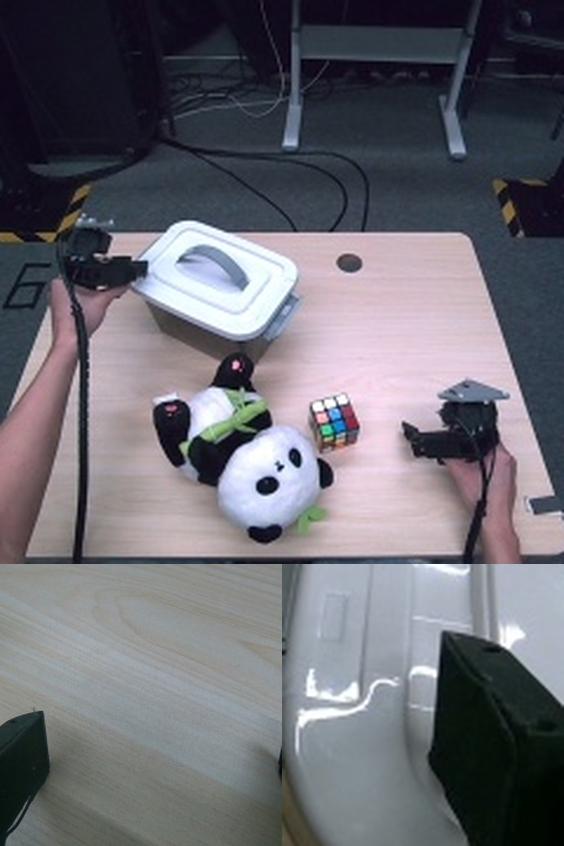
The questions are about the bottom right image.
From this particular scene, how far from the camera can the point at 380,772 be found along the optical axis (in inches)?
4.07

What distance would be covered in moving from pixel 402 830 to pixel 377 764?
0.039 ft

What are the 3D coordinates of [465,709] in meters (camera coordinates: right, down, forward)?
(0.006, 0.000, 0.093)

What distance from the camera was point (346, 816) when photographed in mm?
97

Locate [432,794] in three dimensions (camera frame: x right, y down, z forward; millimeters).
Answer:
(1, 15, 105)

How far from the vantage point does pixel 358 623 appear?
12.7 cm

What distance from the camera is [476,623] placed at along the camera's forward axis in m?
0.165

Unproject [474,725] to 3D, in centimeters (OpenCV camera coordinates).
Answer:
(0.7, 0.3, 9.0)

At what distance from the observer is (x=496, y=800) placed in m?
0.083

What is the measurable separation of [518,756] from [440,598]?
0.310 feet

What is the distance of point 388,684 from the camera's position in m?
0.119

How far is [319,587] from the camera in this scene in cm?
12.9

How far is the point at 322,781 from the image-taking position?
9.9cm

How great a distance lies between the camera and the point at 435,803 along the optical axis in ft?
0.340

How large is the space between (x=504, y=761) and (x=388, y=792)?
0.090ft
